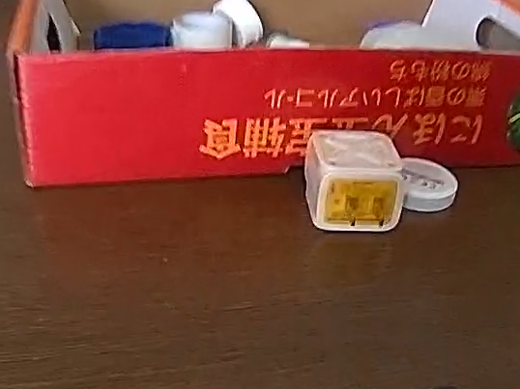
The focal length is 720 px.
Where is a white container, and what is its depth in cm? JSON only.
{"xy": [354, 171], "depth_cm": 31.2}
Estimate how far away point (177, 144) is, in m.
0.347
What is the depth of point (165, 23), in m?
0.536
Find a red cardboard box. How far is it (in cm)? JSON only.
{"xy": [509, 101], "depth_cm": 35.9}
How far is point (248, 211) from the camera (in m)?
0.336
